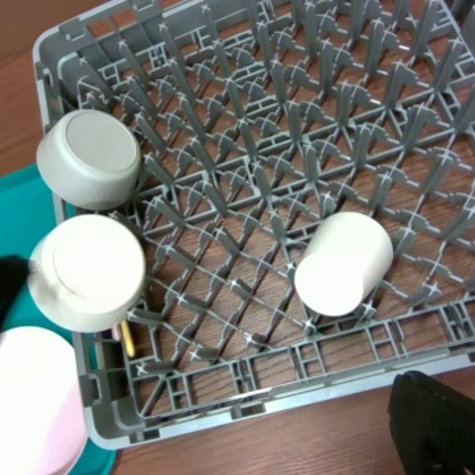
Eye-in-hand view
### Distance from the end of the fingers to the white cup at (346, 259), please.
The fingertips are 278mm from the white cup at (346, 259).

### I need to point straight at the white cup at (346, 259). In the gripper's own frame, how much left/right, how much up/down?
The sideways and vertical offset from the gripper's axis to the white cup at (346, 259) is 124mm right and 88mm down.

